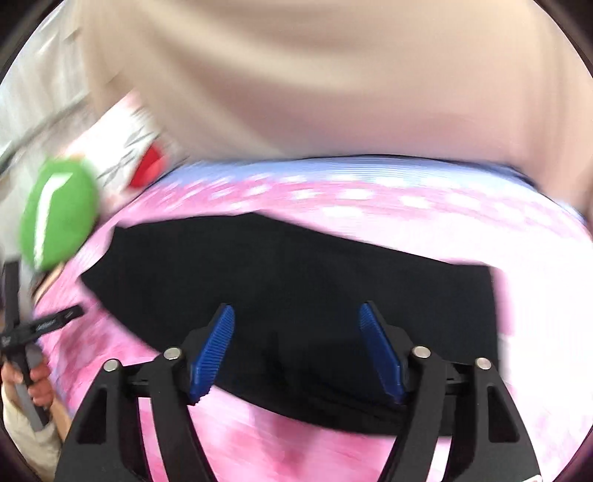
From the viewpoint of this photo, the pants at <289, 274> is 0.26 m away.
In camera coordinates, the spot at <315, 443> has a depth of 0.13 m.
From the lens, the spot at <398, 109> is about 0.30 m away.
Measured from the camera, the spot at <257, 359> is 0.20 m away.
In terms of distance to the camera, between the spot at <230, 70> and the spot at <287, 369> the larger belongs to the spot at <230, 70>.
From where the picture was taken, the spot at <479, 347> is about 0.14 m away.
